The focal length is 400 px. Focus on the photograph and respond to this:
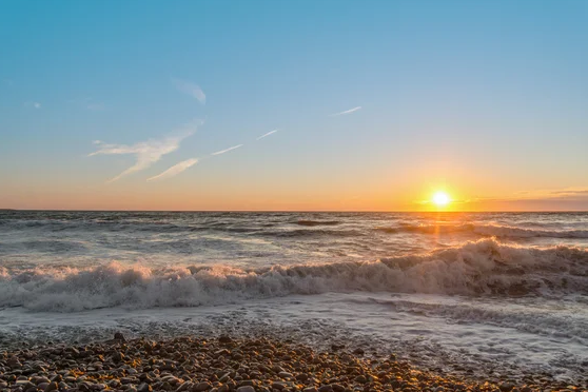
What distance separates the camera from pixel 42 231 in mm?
28832

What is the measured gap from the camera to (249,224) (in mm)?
37068

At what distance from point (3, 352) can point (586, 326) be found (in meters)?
9.90

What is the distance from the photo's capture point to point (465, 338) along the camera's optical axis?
6.91 metres

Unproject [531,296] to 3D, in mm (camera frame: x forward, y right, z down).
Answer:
(11105, 6517, 2766)

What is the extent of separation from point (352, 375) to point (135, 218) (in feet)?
165

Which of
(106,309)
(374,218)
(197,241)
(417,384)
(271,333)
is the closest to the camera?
(417,384)

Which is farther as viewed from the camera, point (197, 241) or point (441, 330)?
point (197, 241)

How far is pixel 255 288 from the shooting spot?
434 inches

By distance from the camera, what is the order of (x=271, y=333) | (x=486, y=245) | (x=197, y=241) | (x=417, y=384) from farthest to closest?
(x=197, y=241), (x=486, y=245), (x=271, y=333), (x=417, y=384)

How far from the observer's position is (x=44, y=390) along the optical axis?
4.32 meters

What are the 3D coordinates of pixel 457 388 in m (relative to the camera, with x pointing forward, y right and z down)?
(4.80, 1.94, 2.28)

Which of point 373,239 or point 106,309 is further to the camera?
point 373,239

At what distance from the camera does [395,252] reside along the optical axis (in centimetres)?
1863

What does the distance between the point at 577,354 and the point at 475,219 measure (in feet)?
185

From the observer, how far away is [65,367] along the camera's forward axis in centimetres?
538

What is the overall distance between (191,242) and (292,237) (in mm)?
7019

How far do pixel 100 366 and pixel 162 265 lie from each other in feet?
33.0

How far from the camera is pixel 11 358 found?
18.1ft

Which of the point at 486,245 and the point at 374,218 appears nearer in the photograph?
the point at 486,245

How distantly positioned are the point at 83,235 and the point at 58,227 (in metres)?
7.08

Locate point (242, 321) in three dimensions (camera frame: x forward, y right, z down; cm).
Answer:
(819, -103, 255)

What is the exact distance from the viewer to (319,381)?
4.88 m
